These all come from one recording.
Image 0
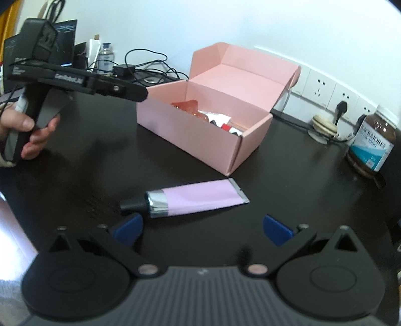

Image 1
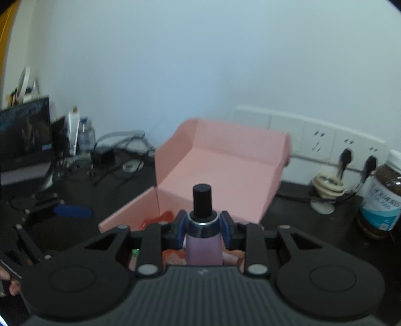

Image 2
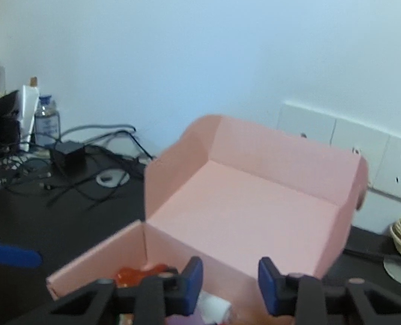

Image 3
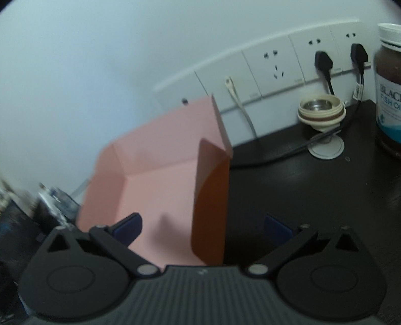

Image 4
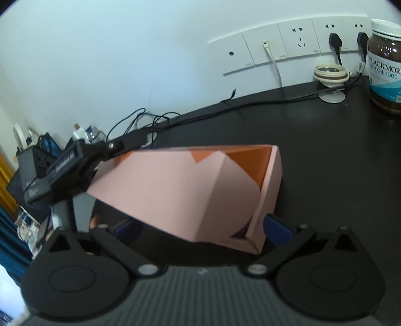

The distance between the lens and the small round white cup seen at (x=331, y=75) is 0.271 m.
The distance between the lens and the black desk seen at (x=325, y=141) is 0.231 m.
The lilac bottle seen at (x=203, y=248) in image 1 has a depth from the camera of 0.124 m.
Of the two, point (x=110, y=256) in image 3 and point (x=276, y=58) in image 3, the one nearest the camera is point (x=110, y=256) in image 3.
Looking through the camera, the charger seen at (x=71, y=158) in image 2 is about 0.485 m away.
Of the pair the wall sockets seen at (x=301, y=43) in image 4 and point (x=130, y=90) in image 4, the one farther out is point (x=130, y=90) in image 4.
